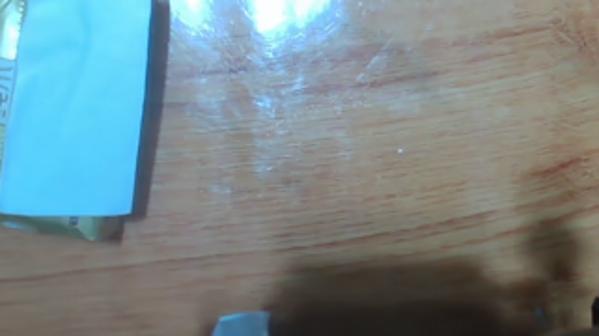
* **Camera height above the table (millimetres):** 426
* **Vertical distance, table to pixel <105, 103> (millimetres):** 59
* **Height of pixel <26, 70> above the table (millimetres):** 59
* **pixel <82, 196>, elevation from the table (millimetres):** 59
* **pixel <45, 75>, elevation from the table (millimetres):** 59
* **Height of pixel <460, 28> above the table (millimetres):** 0
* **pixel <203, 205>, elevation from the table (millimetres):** 0
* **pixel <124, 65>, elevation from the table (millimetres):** 60
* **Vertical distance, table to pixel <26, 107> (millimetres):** 59
